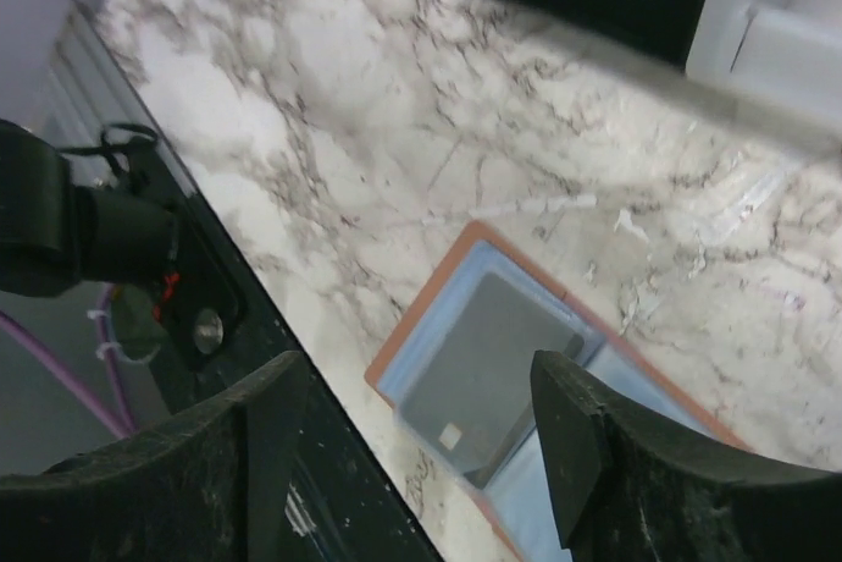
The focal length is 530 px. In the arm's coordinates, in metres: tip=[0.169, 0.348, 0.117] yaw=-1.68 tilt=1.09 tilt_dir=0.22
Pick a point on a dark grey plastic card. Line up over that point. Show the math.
Dark grey plastic card: pixel (478, 367)
Where the gripper would land: (549, 361)
Error right in the image ~ -0.031 m
Error up in the image ~ -0.002 m
Image right, in the arm's axes = (cos(yaw), sin(yaw)) = (cos(-1.68), sin(-1.68)) = (-0.109, -0.994)
Image up, in the arm's axes = (-sin(yaw), cos(yaw)) = (0.994, -0.109)
Move = error right * image right + error up * image up = -0.031 * (-0.109, -0.994) + (-0.002) * (0.994, -0.109) = (0.001, 0.031) m
Goal = tip + move = (0.169, 0.348) + (0.001, 0.031) = (0.170, 0.379) m
Length of the move = sqrt(0.001**2 + 0.031**2) = 0.031 m
Lined up already (within 0.02 m)? 0.031 >= 0.02, so no
